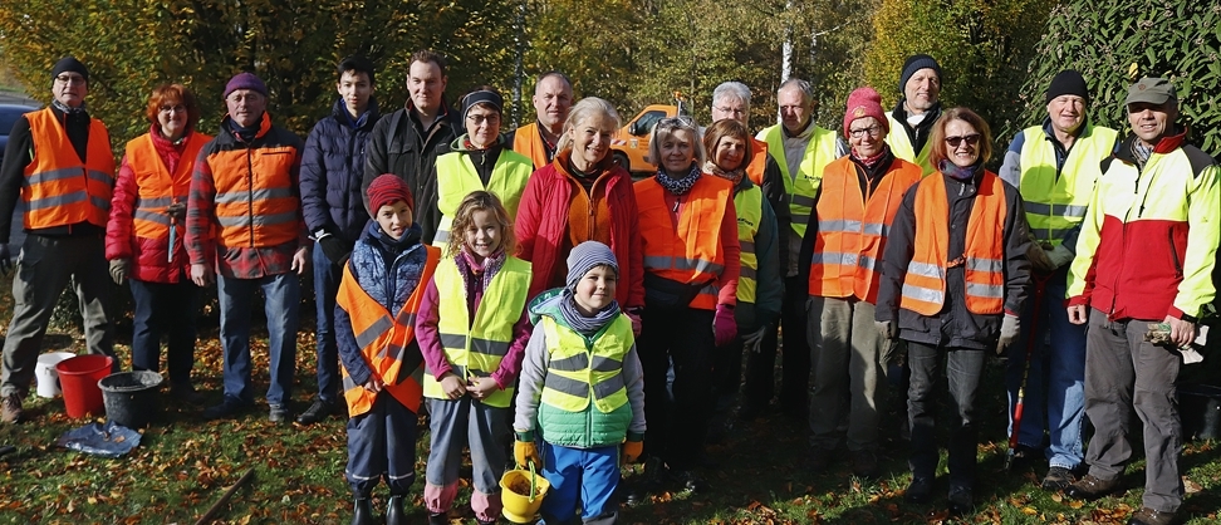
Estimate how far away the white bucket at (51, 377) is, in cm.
624.2
